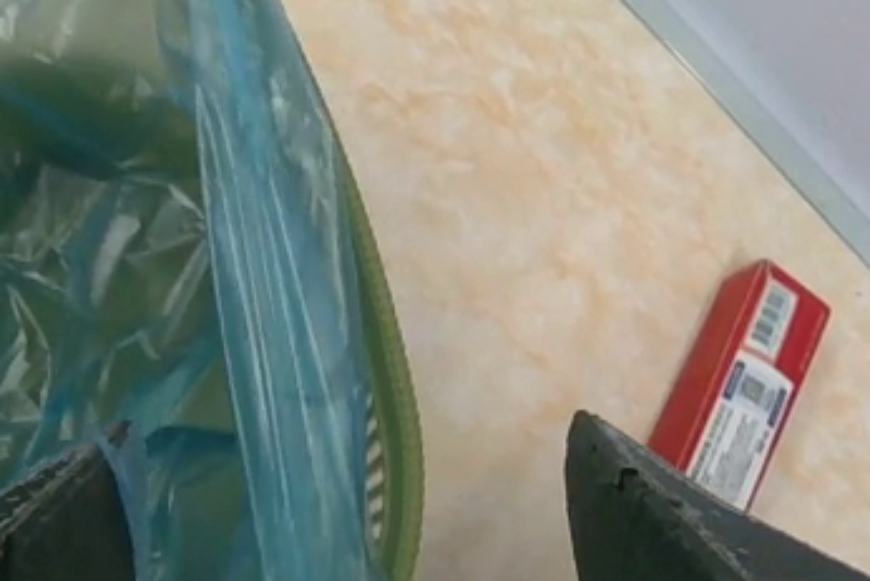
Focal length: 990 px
> From the fingertips, how far forward (along the gripper axis) is the red box at <743, 376>?
22.3 centimetres
> The white label at <743, 426> closer than 70 centimetres to the fingertips?
yes
> The red box at <743, 376> is to the right of the end effector, true?
yes
